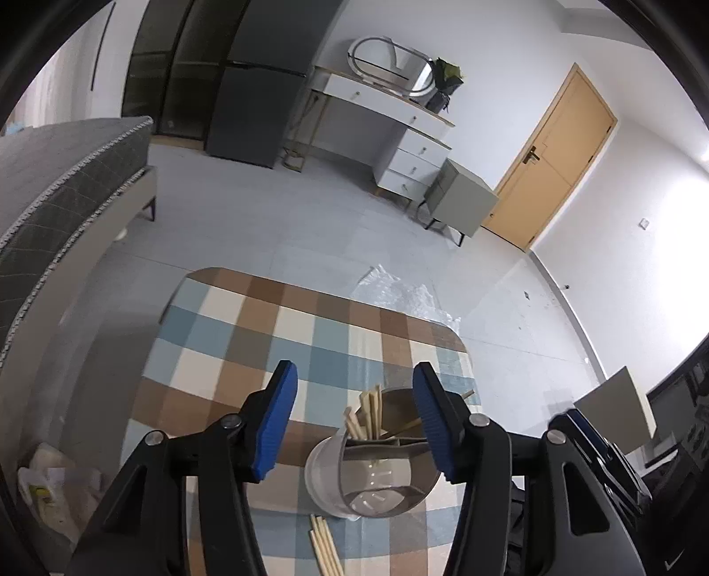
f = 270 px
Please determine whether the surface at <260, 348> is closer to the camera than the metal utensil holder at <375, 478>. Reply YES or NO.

NO

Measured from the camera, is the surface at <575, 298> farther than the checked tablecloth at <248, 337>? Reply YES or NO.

YES

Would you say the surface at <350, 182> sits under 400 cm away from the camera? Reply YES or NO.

YES

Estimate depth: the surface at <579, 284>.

205.9 cm

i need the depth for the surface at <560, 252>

232.9 cm

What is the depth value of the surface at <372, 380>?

42.6 cm

